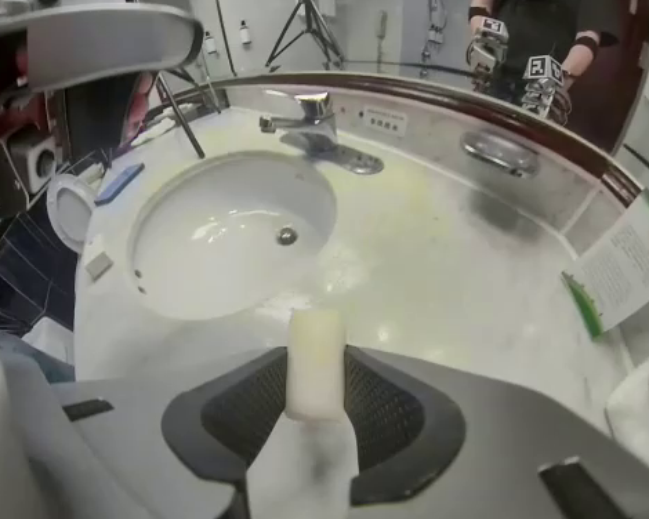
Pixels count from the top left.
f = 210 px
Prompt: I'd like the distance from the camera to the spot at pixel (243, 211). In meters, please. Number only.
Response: 0.467

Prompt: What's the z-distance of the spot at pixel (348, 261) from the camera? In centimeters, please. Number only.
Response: 22.3

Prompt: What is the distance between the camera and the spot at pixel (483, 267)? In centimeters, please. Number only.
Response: 20.5

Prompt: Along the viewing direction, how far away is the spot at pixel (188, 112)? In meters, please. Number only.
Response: 0.775

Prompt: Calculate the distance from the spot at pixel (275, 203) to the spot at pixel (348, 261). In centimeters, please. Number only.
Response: 31.6

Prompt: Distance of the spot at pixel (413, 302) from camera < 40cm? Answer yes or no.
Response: yes

